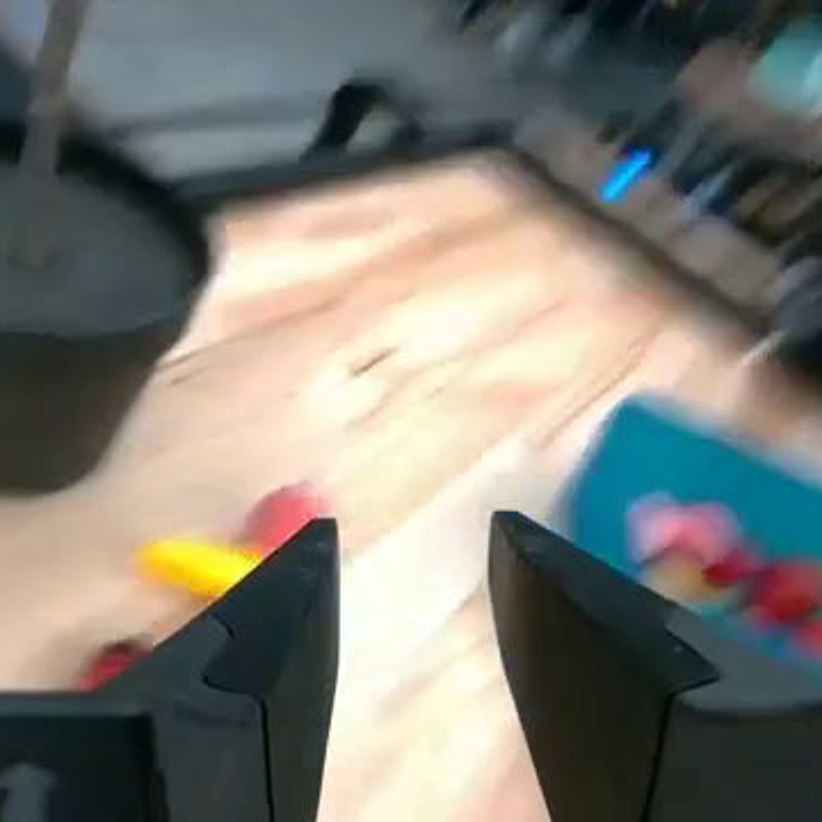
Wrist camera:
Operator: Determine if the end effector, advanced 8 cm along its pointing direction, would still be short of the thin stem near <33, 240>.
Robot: yes
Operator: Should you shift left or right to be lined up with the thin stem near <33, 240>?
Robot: Pretty sure it's left.
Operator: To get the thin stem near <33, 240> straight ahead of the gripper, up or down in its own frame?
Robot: It's up in the gripper's frame.
